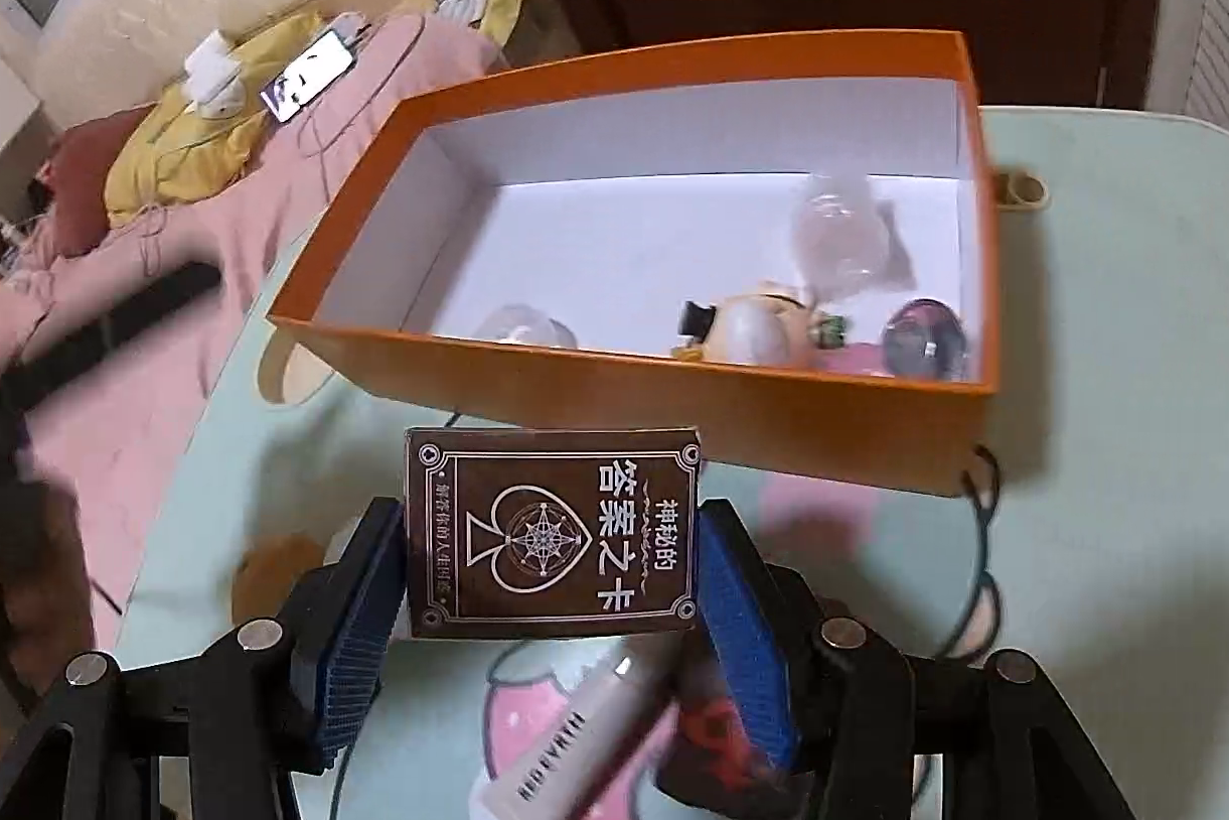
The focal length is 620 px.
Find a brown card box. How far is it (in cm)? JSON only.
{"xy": [534, 533], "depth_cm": 10.7}
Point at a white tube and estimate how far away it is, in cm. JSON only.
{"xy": [540, 797], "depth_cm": 14.2}
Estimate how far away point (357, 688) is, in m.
0.08
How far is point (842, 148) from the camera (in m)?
0.21
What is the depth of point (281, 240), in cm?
61.4
